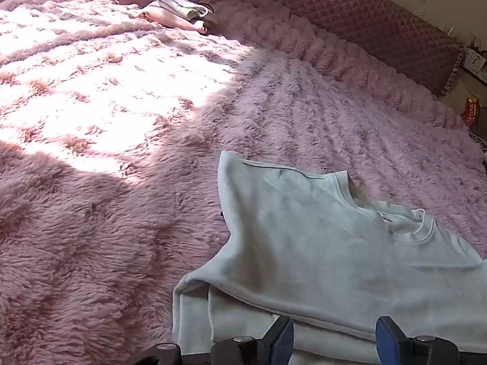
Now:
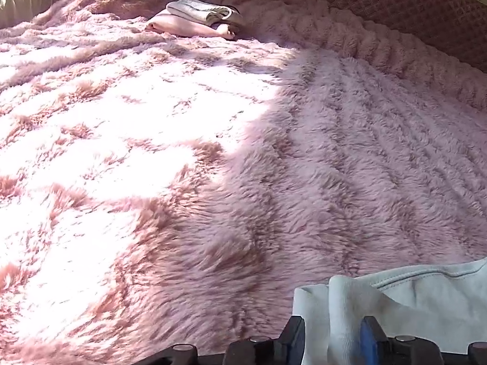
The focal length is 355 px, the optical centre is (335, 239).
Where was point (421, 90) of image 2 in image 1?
[353, 92]
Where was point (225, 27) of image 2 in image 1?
[200, 23]
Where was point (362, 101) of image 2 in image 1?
[291, 91]
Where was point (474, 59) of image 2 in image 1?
[411, 72]
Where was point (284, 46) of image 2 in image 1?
[244, 44]
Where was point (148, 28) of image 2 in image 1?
[141, 16]
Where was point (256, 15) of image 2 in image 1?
[227, 15]
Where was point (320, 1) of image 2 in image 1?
[283, 8]
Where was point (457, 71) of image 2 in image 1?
[391, 80]
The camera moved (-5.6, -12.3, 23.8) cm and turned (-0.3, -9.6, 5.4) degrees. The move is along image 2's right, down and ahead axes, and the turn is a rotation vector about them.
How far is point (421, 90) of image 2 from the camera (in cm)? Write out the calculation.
In image 1: (353, 92)
Lens distortion: too large to triangulate
Depth ≈ 112.3 cm
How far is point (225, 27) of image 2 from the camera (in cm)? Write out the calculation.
In image 1: (200, 23)
Lens distortion: too large to triangulate
Depth ≈ 85.7 cm
